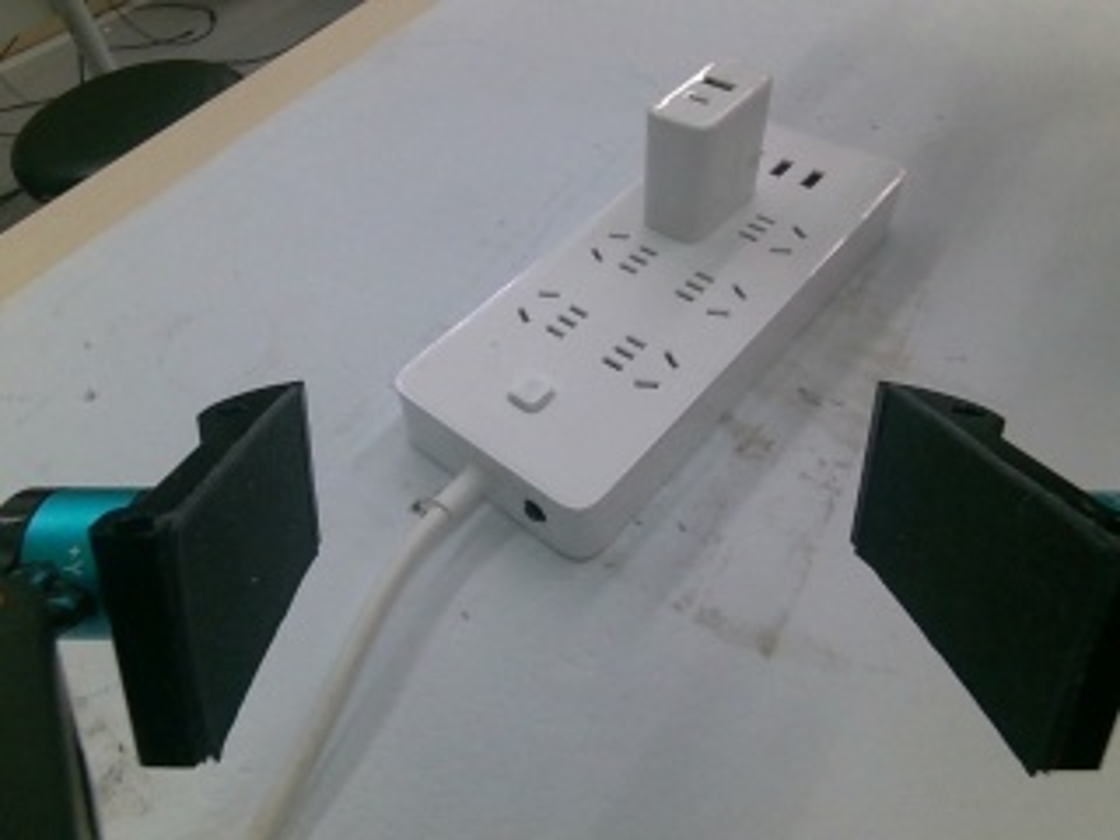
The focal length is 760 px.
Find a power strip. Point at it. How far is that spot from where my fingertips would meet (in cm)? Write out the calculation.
Where the fingertips would meet: pixel (583, 470), depth ≈ 11.4 cm
Power strip: pixel (572, 390), depth ≈ 24.9 cm
Forward = object depth - fingertip depth = 24.9 - 11.4 = 13.5 cm
Right of the fingertips ≈ 0.8 cm
Down from the fingertips ≈ -1.7 cm
Straight-line distance = √(forward² + right² + down²) = √(13.5² + 0.8² + (-1.7)²) = 13.6 cm
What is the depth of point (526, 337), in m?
0.266
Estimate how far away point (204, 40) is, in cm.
222.0
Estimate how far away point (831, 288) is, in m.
0.298
